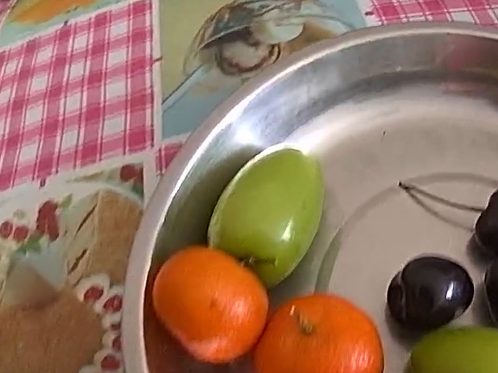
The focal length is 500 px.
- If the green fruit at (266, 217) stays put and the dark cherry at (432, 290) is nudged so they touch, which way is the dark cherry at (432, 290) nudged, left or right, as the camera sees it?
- left
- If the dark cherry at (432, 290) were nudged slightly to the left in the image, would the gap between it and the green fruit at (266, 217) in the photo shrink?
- yes
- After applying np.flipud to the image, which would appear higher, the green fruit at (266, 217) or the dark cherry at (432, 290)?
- the dark cherry
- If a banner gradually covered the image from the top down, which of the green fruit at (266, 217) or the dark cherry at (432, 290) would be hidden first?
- the green fruit
